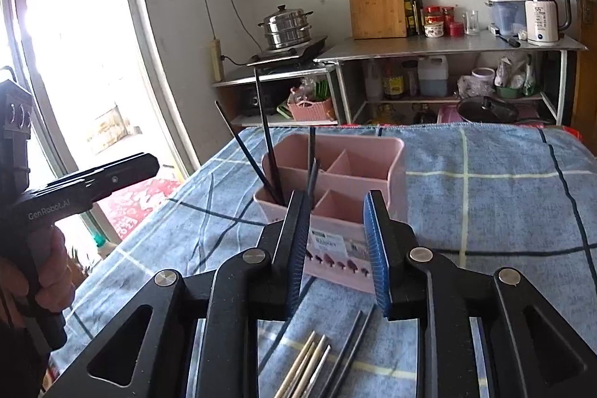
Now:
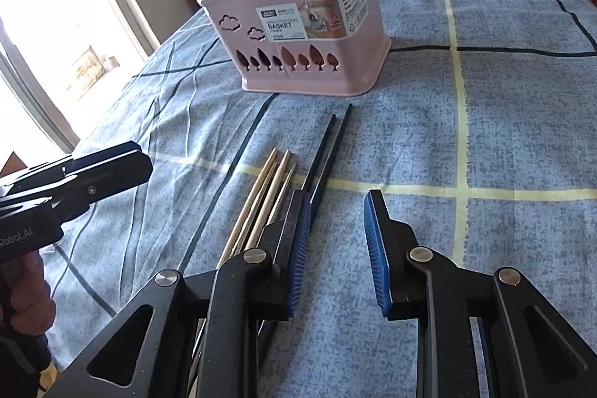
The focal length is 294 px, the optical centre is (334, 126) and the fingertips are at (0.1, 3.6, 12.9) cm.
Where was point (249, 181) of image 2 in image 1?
[294, 353]
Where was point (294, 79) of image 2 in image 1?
[331, 271]
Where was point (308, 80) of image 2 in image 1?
[342, 275]
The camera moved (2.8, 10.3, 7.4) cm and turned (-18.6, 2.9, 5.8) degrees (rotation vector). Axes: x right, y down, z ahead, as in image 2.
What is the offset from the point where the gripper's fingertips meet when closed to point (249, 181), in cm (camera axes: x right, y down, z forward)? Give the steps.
Match in image 1: (294, 353)
Lens distortion: noticeable, but triangulation still works here
Without the rotation = (294, 353) rotated by (18.6, -2.9, -5.8) degrees = (302, 231)
Shift in x = 302 - 249 = 53 px
Pixels from centre = 302 - 334 = -32 px
Depth = (focal length * move right - pixels from centre * move ahead) / shift = (294 * 2.8 - (-32) * 7.4) / 53 = (823.2 - (-236.8)) / 53 = 1060 / 53 = 20.0 cm
Right of the camera: about -6.0 cm
Down from the camera: about 3.9 cm
Offset = (right, down, depth) - fingertips = (-6.0, 3.9, 20.0) - (0.1, 3.6, 12.9) = (-6.1, 0.3, 7.1) cm
Is that point where the fingertips would close? no
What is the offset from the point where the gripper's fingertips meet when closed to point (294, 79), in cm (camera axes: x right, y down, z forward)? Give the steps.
Match in image 1: (331, 271)
Lens distortion: too large to triangulate
Depth by eye: about 26.5 cm
Right of the camera = (x - centre x) * depth / focal length = (294 - 334) * 26.5 / 294 = -3.6 cm
Down from the camera = (y - centre y) * depth / focal length = (79 - 126) * 26.5 / 294 = -4.2 cm
Offset = (right, down, depth) - fingertips = (-3.6, -4.2, 26.5) - (0.1, 3.6, 12.9) = (-3.7, -7.8, 13.6) cm
Is that point where the fingertips would close? no
